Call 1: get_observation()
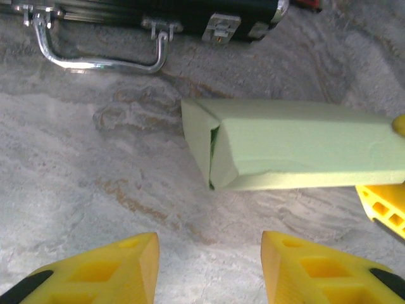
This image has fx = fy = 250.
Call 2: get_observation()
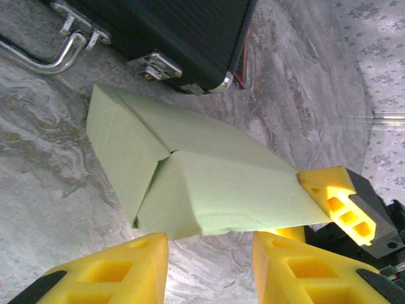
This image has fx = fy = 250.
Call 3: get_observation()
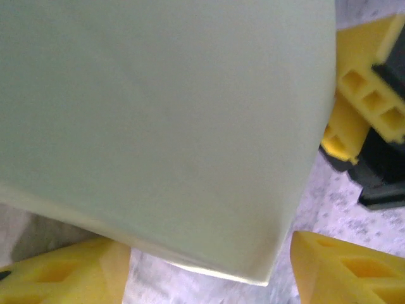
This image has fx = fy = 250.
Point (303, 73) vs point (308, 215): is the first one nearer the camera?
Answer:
Yes
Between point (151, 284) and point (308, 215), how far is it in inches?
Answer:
Around 17.5 in
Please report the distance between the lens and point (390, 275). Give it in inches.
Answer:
Around 2.4 in
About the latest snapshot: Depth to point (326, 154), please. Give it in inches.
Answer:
Around 6.3 in
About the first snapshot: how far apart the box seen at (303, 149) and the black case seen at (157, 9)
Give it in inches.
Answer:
Around 6.1 in
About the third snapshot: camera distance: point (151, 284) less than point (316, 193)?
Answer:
Yes
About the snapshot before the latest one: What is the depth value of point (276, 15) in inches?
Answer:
Around 13.2 in
